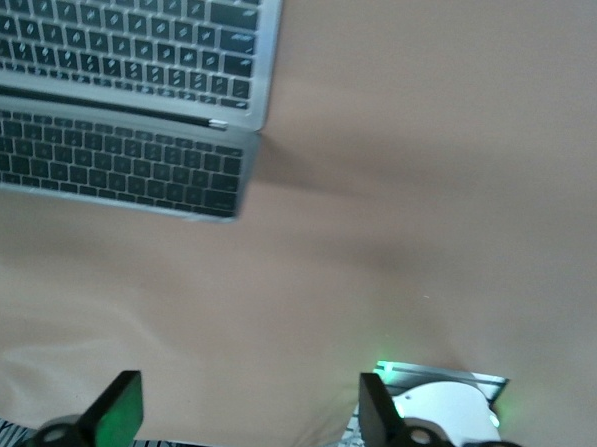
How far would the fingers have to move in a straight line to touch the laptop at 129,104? 294mm
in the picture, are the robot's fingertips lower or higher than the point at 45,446 higher
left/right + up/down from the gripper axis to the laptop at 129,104 125mm to the left, then 162mm up
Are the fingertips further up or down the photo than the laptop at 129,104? down
